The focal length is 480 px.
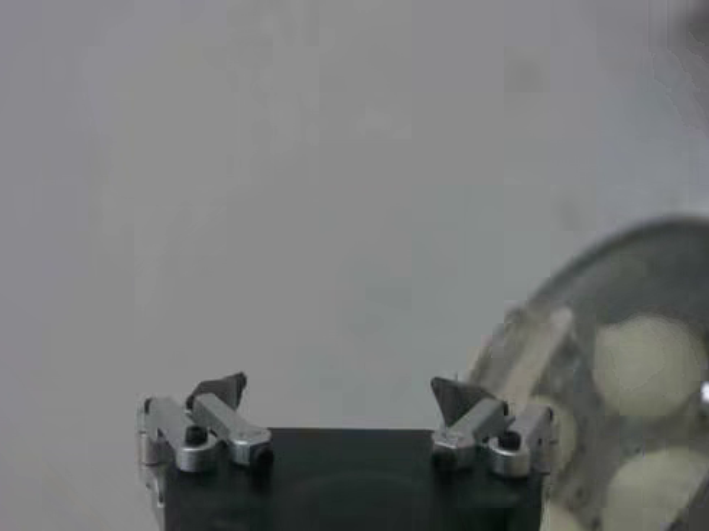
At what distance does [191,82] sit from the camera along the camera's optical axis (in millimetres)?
667

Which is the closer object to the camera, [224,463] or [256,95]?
[224,463]

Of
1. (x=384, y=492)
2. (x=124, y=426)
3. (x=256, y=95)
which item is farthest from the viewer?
(x=256, y=95)

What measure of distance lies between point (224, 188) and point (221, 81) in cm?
16.0

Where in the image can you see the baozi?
(647, 365)

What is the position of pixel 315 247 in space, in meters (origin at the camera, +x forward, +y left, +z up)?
(0.661, 0.055, 0.025)

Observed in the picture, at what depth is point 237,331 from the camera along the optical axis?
62.2 cm

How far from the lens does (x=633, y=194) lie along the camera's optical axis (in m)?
0.745

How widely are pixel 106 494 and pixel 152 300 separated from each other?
24.4 centimetres

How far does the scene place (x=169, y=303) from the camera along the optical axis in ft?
2.007

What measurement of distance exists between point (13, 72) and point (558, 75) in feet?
2.622

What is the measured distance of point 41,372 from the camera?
0.569 m

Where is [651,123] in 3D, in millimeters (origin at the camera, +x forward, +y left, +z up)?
(772, -459, 220)

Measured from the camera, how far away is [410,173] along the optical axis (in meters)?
0.703

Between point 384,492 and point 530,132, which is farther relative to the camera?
point 530,132

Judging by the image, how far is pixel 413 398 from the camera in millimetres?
646

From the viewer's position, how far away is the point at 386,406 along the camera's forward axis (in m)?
0.638

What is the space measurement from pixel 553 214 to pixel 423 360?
0.292 metres
